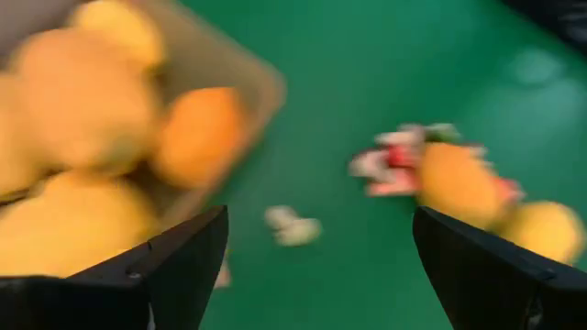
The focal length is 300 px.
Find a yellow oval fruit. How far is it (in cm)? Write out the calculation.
Pixel: (459, 192)
Edges: (420, 165), (503, 200)
Apparent size = sqrt((503 - 420)^2 + (200 - 165)^2) = 90 px
Actual size ≈ 6.8 cm
Depth = focal length * actual size / apparent size = 300 * 6.8 / 90 = 22.7 cm
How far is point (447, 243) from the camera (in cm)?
8.8
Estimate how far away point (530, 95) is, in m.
0.324
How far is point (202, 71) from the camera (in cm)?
24.1
